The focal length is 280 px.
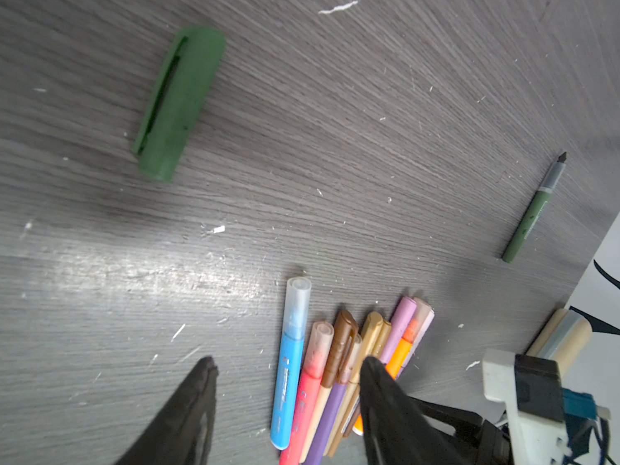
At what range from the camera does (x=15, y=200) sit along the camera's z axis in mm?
91

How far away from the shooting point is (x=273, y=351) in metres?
0.192

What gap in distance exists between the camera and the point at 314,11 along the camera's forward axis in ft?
0.407

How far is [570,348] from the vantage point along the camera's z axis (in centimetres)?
51.4

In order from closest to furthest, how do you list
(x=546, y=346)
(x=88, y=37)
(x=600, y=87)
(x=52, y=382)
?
1. (x=88, y=37)
2. (x=52, y=382)
3. (x=600, y=87)
4. (x=546, y=346)

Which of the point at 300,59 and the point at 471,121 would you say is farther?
the point at 471,121

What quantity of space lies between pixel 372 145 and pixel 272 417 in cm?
18.9

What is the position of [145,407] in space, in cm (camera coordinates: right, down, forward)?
(-9.3, 9.1, 15.3)

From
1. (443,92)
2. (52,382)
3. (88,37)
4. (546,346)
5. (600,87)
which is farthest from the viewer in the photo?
(546,346)

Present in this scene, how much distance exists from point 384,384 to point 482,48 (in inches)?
8.54

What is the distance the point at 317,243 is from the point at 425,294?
15.0 centimetres

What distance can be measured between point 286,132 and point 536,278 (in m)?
0.457

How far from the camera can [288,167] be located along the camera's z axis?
146 mm

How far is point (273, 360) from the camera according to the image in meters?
0.196

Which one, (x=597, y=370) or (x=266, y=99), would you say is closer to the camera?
(x=266, y=99)

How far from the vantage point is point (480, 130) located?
0.751 ft

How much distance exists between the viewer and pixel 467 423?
27.4cm

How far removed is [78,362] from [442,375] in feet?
1.255

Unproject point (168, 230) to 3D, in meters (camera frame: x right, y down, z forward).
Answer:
(-0.066, -0.001, 0.124)

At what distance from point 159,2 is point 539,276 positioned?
1.757 feet

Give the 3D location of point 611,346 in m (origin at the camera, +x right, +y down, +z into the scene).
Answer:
(0.553, 0.196, 0.578)

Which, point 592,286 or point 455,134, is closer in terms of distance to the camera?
point 455,134

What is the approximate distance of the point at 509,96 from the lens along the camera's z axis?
0.234 meters
